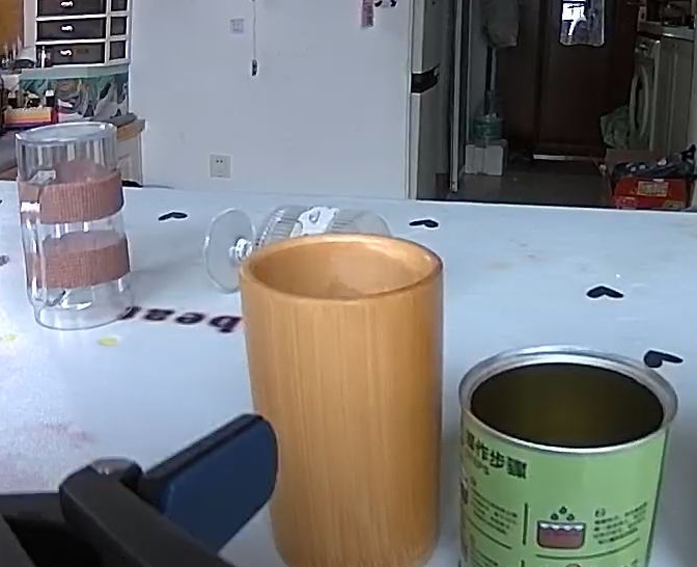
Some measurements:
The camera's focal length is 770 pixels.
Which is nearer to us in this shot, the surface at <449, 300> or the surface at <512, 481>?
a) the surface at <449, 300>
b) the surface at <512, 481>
b
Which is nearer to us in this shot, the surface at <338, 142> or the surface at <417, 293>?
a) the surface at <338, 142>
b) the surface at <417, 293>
b
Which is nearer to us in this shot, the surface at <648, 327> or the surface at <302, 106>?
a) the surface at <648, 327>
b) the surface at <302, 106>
a
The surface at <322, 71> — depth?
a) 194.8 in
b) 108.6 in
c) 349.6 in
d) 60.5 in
b
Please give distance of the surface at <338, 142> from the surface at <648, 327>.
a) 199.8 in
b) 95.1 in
b
